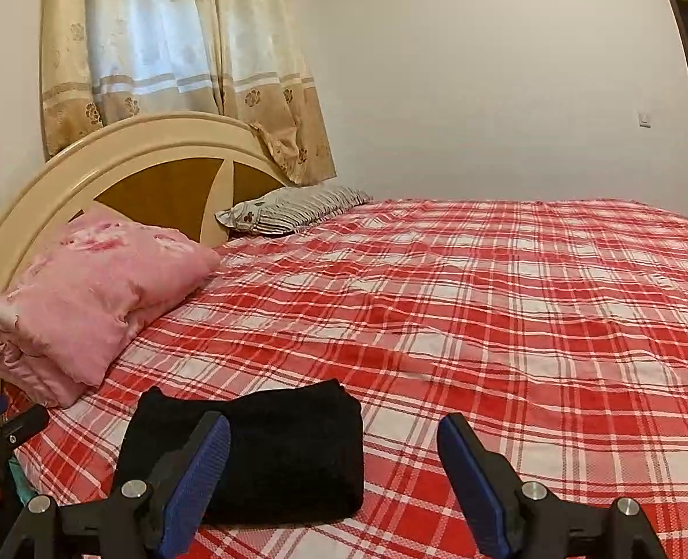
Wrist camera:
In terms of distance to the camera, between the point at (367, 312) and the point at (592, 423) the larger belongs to the point at (367, 312).
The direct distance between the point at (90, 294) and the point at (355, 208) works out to 44 inches.
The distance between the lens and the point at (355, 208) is 58 inches.
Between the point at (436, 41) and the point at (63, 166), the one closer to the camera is the point at (63, 166).
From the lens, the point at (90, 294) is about 20 inches away.
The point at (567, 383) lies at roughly 14 inches from the camera.
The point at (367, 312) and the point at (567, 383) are 13 inches apart.
